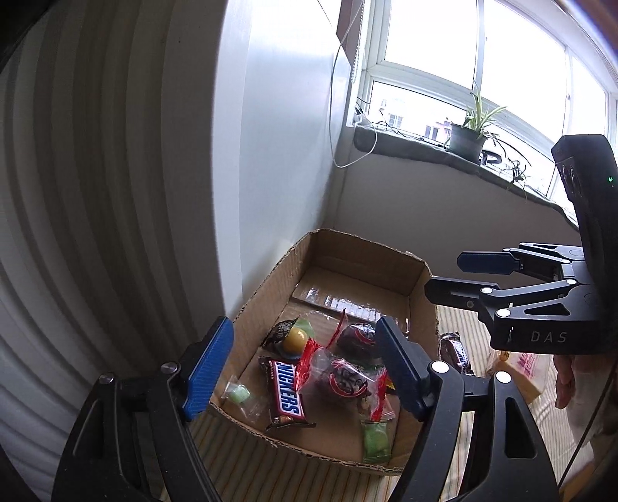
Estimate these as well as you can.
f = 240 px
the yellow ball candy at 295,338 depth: 8 inches.
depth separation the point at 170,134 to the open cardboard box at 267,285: 4 inches.
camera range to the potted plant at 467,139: 23 inches.
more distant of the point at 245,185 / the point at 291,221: The point at 291,221.
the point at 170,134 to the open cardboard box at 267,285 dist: 6 inches.
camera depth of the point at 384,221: 30 inches.
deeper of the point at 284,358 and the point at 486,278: The point at 486,278.
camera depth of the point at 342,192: 30 inches.
